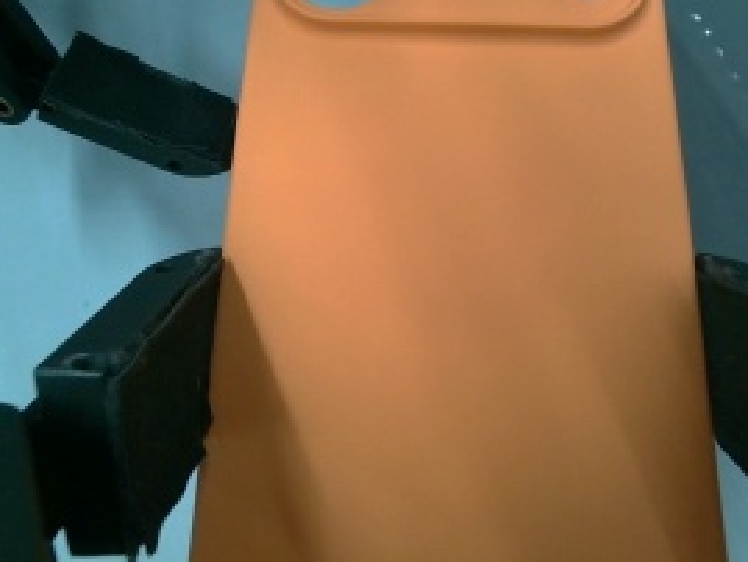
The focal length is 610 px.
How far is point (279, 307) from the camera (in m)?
0.082
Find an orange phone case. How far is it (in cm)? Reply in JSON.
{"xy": [462, 427], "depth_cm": 7.7}
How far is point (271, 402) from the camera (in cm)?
7.9
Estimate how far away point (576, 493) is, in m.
0.075
